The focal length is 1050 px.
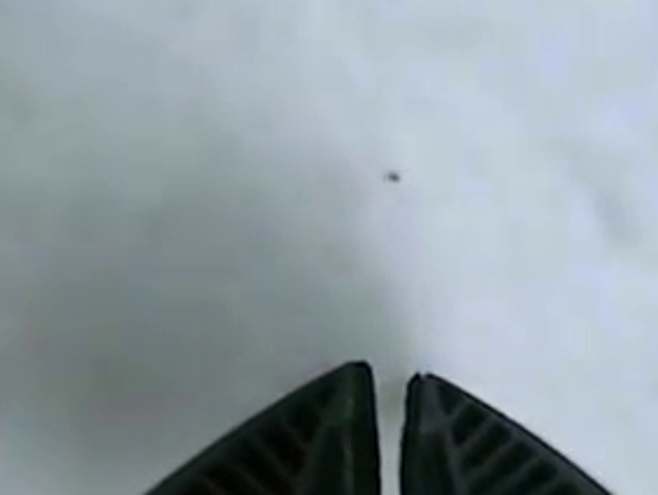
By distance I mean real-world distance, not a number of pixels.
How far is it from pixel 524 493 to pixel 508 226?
0.113 ft

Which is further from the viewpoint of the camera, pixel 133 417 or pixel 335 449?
pixel 133 417

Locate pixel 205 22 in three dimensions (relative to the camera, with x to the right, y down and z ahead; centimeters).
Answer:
(-1.4, -2.5, 12.1)

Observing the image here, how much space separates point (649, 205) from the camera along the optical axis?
121mm

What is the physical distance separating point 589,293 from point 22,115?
7.0cm

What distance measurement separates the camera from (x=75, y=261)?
13.3 centimetres

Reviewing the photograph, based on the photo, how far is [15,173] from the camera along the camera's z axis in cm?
13.0

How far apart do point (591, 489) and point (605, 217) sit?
0.04 m

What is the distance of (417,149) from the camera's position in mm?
123

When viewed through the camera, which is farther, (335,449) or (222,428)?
(222,428)

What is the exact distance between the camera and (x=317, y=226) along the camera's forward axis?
12.8 centimetres

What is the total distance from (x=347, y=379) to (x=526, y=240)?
27mm

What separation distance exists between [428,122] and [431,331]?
0.03 meters

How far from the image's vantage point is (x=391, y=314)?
0.427 feet

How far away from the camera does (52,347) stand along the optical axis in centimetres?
13.8

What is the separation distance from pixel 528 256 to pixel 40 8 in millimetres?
63

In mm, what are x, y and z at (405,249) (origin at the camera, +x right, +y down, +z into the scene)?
(9, 0, 127)

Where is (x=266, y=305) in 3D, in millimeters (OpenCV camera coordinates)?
(-8, 7, 132)

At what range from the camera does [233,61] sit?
0.12 metres

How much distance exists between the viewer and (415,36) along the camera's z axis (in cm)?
11.8
